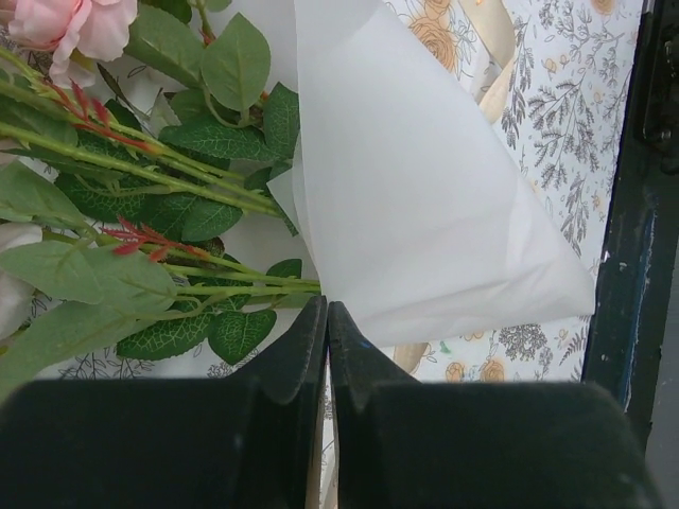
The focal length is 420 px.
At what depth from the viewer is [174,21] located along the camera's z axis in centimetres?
17.3

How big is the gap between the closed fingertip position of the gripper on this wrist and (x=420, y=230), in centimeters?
7.2

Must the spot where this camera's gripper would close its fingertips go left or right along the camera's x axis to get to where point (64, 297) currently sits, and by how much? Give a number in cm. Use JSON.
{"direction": "left", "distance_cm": 8.8}

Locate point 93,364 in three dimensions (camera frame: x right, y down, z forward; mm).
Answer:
(-117, 52, 204)

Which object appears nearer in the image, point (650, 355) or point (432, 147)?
point (432, 147)

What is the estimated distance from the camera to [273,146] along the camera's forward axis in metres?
0.211

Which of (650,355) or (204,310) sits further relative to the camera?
(650,355)

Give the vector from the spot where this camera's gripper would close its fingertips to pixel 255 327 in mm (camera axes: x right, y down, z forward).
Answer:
(-37, 17, 64)

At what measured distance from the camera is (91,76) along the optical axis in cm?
17.4

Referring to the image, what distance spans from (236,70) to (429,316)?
0.166 metres

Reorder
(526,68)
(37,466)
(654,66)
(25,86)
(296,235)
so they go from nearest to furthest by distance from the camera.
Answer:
(37,466), (25,86), (296,235), (526,68), (654,66)

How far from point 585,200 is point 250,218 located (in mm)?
311

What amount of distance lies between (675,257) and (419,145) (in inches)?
16.89

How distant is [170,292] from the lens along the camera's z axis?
177 mm

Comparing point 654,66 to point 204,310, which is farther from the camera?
point 654,66

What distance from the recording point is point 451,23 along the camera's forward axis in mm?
301

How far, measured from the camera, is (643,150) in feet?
1.373

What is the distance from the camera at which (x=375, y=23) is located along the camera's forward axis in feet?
0.565

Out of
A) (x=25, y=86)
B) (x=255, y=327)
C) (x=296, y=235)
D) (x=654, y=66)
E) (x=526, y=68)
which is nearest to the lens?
(x=25, y=86)

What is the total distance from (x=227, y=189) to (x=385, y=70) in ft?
0.291

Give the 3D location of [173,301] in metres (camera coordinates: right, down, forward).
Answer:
(-0.068, 0.019, 0.179)

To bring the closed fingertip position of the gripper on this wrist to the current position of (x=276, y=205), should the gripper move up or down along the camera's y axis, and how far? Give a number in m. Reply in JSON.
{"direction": "up", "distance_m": 0.044}

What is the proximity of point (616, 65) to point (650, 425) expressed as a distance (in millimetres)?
371

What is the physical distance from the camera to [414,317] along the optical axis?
0.239 meters

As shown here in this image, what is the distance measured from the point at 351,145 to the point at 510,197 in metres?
0.098

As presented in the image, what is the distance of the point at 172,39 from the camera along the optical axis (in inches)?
6.83

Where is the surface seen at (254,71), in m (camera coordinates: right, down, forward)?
(-0.036, -0.087, 0.193)
